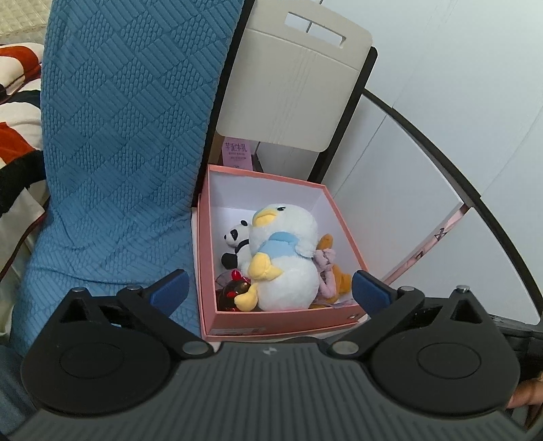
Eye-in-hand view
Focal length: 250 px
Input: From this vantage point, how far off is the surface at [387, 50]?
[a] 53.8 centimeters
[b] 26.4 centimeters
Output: a
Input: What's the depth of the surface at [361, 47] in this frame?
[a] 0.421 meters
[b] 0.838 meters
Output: a
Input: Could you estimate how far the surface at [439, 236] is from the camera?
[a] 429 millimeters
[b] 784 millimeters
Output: a
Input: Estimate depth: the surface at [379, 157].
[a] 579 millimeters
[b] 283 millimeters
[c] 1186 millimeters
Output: a
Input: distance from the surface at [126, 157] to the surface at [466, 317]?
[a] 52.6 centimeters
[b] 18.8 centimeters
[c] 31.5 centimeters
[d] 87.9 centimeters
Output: a
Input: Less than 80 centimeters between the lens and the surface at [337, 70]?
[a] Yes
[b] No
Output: a
